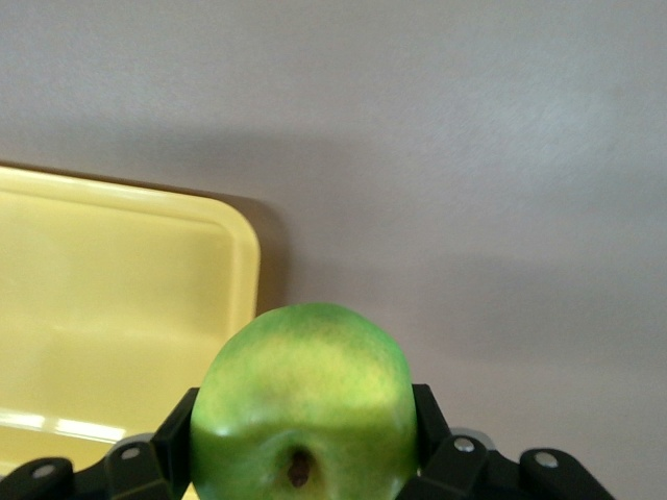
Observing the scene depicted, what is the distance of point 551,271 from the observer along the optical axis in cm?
28.9

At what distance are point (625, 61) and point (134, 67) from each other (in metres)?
0.318

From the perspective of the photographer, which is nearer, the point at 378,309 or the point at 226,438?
the point at 226,438

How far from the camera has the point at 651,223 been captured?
275 mm

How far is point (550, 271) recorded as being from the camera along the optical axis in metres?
0.290

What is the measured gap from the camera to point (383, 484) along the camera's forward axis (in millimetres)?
119

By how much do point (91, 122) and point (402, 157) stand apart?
0.220m

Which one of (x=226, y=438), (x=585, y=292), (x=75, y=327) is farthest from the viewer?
(x=75, y=327)

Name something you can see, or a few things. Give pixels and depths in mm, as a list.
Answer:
- apple (303, 391): 118 mm
- yellow tray (115, 271): 309 mm

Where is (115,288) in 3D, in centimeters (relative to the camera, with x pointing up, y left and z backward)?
(-2.8, 17.3, -31.3)

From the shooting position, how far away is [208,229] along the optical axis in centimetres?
29.3

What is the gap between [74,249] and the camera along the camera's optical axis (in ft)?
1.006

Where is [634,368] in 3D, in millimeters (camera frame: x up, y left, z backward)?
(-89, -228, -305)

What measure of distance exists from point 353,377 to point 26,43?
317 mm

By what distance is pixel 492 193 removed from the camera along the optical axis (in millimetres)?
277

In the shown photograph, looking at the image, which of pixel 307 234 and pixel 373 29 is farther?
pixel 307 234

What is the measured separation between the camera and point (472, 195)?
27.9cm

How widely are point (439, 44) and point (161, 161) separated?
0.672 feet
